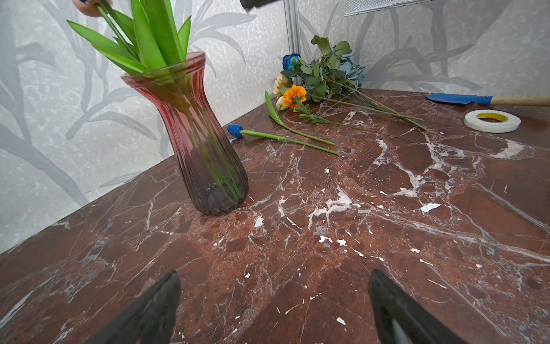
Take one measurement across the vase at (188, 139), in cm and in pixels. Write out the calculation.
Physical size ≈ 20.6 cm
Opposite edges: (164, 68), (214, 214)
Size in the image = √((214 − 164)² + (214 − 68)²) = 154 px
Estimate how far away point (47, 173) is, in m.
0.41
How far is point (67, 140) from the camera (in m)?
0.42
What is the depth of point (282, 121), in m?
0.57
